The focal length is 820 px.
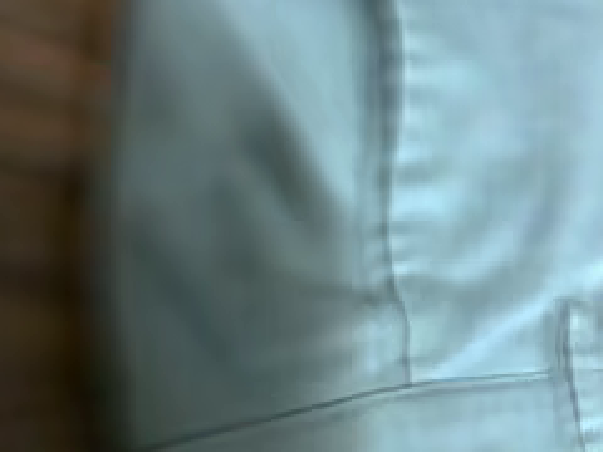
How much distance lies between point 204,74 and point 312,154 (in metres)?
0.027

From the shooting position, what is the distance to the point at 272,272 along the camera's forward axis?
14.6 centimetres

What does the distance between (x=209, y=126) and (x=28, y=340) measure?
0.048 meters

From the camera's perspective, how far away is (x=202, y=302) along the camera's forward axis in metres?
0.135

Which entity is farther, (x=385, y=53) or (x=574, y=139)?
(x=574, y=139)

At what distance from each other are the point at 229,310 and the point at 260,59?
0.152 ft

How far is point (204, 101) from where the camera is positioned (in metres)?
0.139

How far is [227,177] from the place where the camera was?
0.141m

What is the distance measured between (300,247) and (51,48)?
0.187 ft

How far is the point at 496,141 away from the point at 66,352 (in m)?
0.124

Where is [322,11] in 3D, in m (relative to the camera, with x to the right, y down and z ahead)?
(0.004, -0.044, 0.164)

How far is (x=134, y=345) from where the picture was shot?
125mm

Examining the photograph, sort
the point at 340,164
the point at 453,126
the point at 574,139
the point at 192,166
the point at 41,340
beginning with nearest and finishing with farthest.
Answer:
the point at 41,340, the point at 192,166, the point at 340,164, the point at 453,126, the point at 574,139

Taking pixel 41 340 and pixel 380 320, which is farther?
pixel 380 320

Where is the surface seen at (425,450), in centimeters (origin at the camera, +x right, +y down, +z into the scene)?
(2.5, 4.6, 17.1)

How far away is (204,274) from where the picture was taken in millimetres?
135

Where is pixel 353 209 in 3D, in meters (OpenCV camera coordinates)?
(0.010, -0.003, 0.162)

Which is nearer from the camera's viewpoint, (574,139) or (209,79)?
(209,79)

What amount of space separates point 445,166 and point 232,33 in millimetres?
64

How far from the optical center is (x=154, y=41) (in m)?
0.133

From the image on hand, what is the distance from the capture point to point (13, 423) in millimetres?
110

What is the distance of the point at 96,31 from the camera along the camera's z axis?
0.126 metres

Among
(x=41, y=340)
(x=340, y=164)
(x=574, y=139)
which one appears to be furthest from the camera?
(x=574, y=139)
